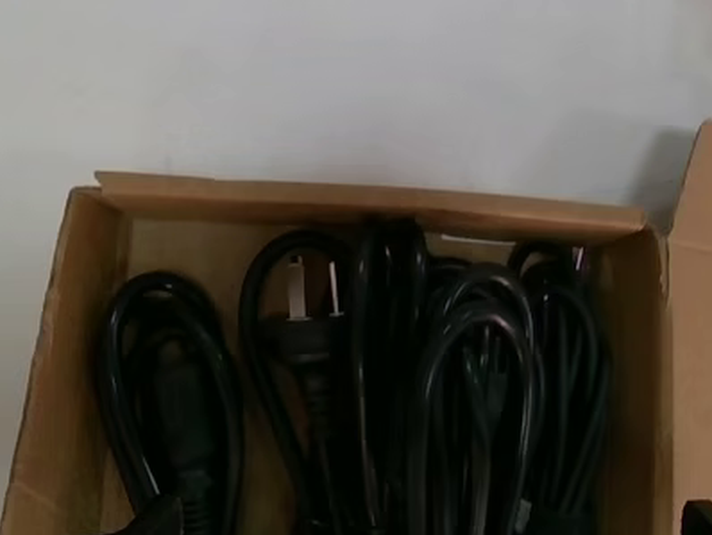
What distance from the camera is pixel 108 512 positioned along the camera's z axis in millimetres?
263

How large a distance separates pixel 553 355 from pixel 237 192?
0.122m

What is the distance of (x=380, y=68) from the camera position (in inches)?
10.55

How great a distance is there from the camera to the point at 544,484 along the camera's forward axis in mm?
241

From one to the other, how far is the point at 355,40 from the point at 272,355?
0.123 metres

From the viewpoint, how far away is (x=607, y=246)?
0.253m

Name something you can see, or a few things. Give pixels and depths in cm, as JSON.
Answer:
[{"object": "box walls", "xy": [56, 374], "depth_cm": 22.3}]

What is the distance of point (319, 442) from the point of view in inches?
9.88

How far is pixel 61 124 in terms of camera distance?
0.254 metres

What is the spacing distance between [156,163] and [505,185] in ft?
0.436

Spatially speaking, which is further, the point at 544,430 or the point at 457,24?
the point at 457,24

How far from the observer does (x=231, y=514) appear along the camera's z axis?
0.836ft

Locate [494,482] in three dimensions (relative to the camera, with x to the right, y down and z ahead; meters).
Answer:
(0.045, 0.069, 0.231)

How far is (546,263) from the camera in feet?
0.849

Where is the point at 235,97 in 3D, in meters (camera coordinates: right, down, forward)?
(-0.045, -0.064, 0.261)

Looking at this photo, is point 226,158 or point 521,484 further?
point 226,158

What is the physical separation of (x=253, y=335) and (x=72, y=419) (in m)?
0.064
